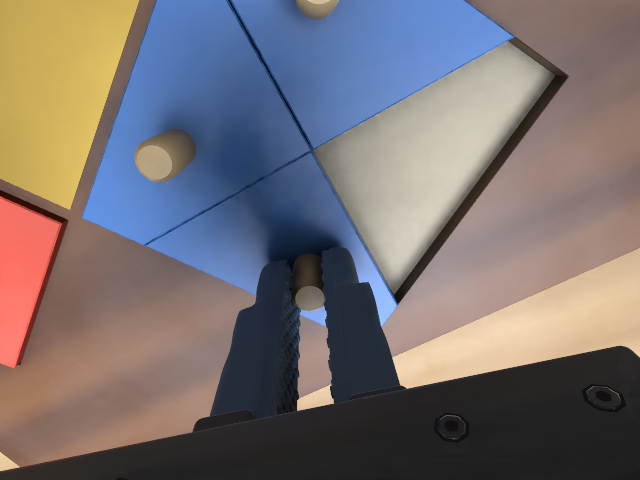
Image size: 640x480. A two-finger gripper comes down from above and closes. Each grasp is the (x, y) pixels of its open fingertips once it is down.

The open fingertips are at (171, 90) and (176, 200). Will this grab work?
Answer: No

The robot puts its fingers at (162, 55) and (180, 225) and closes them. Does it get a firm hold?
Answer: No

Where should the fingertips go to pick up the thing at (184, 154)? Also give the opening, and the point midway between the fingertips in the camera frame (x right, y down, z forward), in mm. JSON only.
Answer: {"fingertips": [[132, 101], [208, 191]], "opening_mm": 36, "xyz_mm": [-49, -30, 130]}

